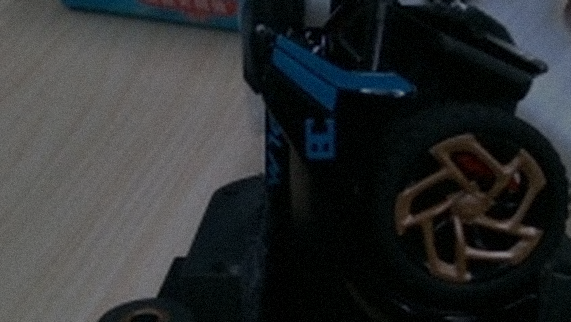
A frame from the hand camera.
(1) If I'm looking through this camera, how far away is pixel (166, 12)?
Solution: about 0.325 m
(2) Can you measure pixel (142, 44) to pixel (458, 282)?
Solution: about 0.287 m
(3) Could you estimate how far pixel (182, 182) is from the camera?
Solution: about 0.261 m
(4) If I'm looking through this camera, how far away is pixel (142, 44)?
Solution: about 0.329 m
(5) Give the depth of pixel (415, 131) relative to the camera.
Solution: about 0.071 m
